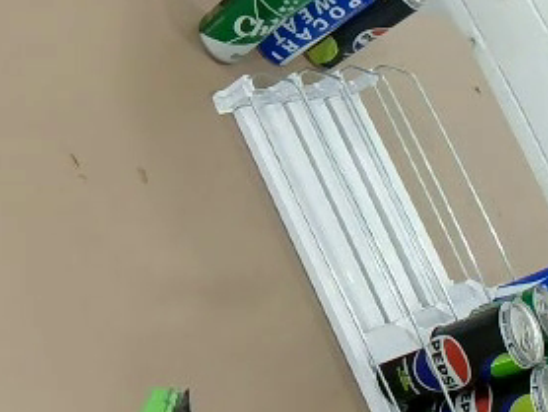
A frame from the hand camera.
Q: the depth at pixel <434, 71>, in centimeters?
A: 99.6
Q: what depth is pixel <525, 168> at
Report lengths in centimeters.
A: 111.2
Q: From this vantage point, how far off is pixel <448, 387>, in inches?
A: 21.4
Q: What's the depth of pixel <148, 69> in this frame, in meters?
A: 0.567
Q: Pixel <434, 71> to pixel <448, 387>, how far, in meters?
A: 0.570
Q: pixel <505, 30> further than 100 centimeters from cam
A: yes
